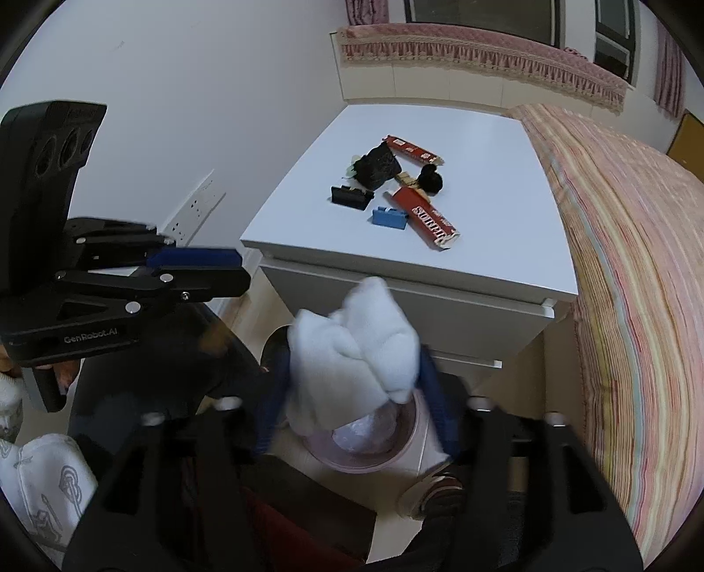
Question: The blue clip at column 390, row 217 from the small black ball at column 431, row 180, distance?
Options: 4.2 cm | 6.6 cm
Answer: 6.6 cm

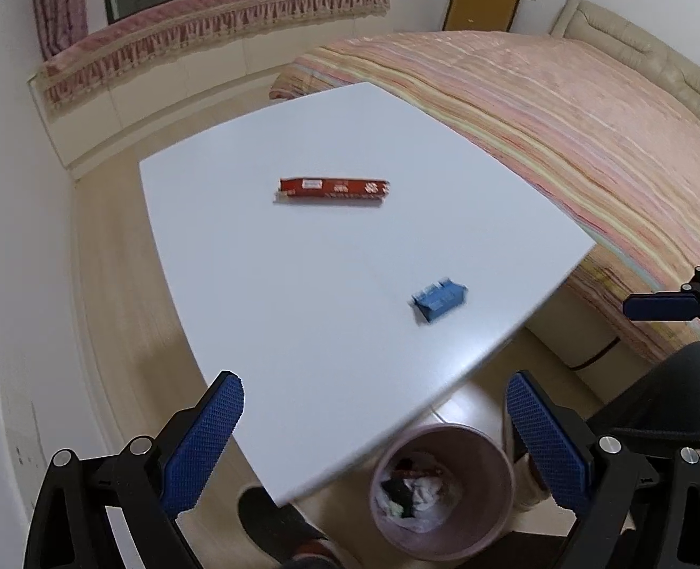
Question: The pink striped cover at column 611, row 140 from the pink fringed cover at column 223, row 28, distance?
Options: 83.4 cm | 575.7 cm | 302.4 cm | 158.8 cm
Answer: 158.8 cm

